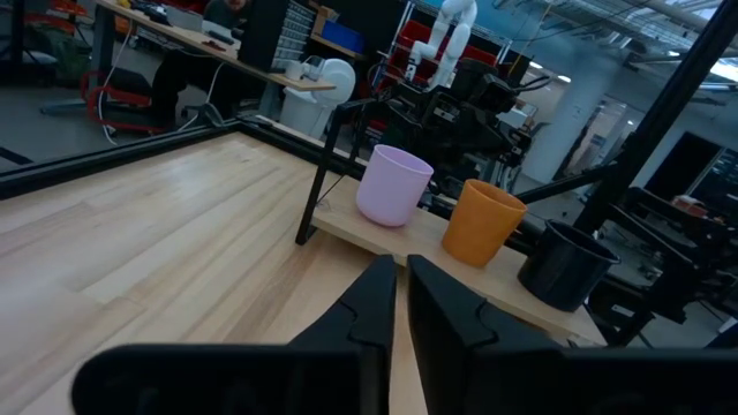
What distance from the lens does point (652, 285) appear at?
0.841 m

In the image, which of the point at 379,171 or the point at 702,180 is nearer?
the point at 379,171

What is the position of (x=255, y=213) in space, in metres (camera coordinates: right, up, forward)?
(-0.157, -0.004, 0.504)

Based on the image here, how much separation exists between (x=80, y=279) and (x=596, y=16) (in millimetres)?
5115

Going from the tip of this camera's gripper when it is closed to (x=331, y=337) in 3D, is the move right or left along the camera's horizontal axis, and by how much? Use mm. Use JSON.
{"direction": "left", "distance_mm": 17}

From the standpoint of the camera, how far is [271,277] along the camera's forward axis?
398mm

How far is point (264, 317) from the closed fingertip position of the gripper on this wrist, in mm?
269

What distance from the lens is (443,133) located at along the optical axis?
57.7cm

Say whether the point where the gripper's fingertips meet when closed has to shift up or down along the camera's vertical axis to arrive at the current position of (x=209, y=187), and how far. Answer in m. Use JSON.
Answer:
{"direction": "up", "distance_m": 0.052}

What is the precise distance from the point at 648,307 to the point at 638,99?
444.1 cm

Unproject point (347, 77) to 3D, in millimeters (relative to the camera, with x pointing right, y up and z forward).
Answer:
(-165, 922, 2581)

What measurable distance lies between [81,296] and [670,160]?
5.491 m

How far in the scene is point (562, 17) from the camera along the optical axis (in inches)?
165.52

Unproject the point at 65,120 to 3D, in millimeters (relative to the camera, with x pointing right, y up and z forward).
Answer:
(-1890, 559, 2278)

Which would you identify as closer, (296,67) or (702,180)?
(296,67)

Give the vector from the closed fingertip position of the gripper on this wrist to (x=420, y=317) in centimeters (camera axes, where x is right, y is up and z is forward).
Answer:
(0.2, -0.7, -1.8)

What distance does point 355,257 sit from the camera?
50.7 centimetres

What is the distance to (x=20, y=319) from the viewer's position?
25.1cm

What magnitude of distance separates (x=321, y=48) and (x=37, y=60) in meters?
2.140

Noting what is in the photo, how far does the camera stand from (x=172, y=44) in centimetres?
244.3

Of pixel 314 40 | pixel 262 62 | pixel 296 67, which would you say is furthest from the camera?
pixel 314 40

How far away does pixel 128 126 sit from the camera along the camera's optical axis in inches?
91.68

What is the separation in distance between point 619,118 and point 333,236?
4908mm

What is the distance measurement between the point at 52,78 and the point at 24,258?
10.321ft

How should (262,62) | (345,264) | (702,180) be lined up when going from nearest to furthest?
(345,264)
(262,62)
(702,180)

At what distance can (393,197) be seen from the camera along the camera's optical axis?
49.5cm

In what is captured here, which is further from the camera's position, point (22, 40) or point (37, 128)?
point (22, 40)
